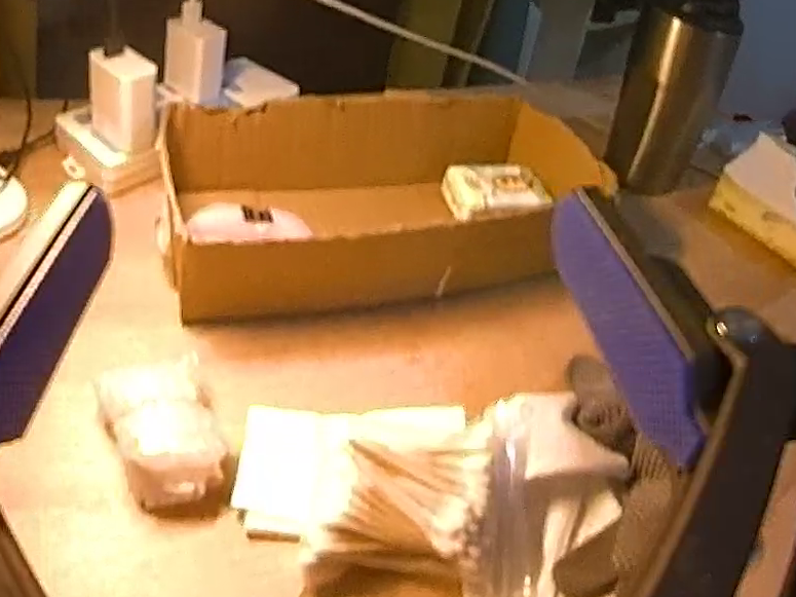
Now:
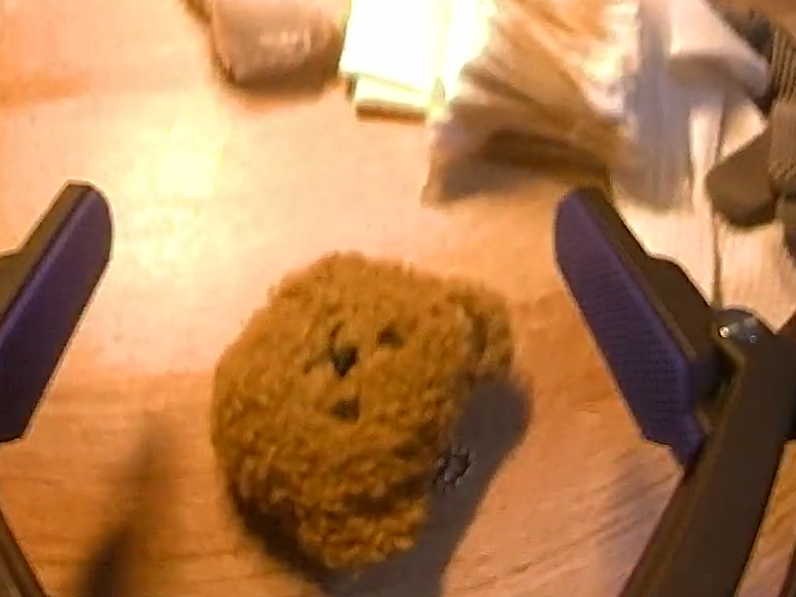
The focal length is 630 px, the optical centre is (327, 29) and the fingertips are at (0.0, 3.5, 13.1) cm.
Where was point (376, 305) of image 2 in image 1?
out of view
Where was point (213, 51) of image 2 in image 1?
[127, 479]
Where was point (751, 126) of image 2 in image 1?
[607, 511]
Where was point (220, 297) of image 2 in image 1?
out of view
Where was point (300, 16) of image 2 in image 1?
[195, 471]
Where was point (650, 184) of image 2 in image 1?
[492, 589]
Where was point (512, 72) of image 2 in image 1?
[369, 526]
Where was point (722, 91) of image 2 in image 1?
[580, 488]
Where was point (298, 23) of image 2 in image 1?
[194, 476]
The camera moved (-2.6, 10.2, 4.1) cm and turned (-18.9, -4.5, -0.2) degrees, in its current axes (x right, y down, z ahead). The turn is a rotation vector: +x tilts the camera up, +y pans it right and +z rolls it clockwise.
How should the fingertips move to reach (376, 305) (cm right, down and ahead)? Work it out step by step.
Same point in image 1: out of view, so can't triangulate
Estimated depth: about 12.5 cm
Right of the camera: about 1.1 cm
Down from the camera: about 5.9 cm
Offset = (right, down, depth) - fingertips = (1.1, 5.9, 12.5) - (0.0, 3.5, 13.1) = (1.1, 2.4, -0.6) cm
Is that point where the fingertips would close? no
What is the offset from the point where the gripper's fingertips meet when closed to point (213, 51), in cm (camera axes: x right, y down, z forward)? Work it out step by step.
Same point in image 1: (127, 479)
Lens distortion: too large to triangulate
Estimated depth: about 22.2 cm
Right of the camera = (x - centre x) * depth / focal length = (213 - 327) * 22.2 / 630 = -4.0 cm
Down from the camera = (y - centre y) * depth / focal length = (51 - 29) * 22.2 / 630 = 0.8 cm
Offset = (right, down, depth) - fingertips = (-4.0, 0.8, 22.2) - (0.0, 3.5, 13.1) = (-4.0, -2.7, 9.1) cm
Is that point where the fingertips would close? no
